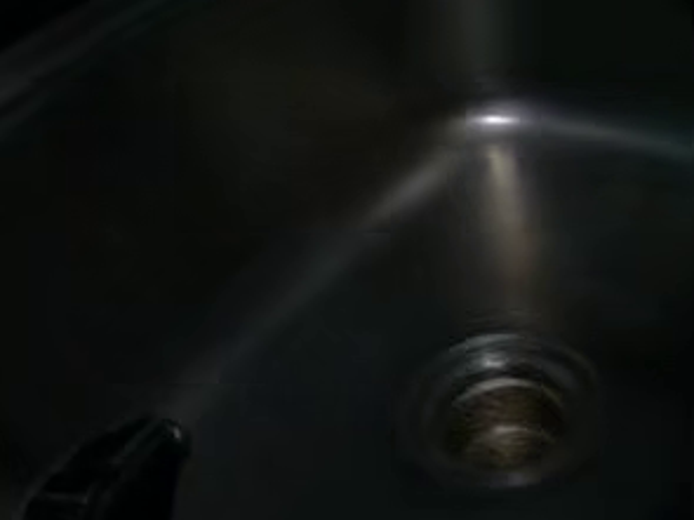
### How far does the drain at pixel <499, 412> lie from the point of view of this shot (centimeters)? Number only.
51.3

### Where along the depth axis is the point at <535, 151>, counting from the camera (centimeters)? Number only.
64.4

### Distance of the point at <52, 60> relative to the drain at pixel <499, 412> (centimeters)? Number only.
28.7

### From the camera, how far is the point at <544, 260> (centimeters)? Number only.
58.6

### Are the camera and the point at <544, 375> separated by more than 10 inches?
Yes.

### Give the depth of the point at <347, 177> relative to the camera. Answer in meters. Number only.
0.617

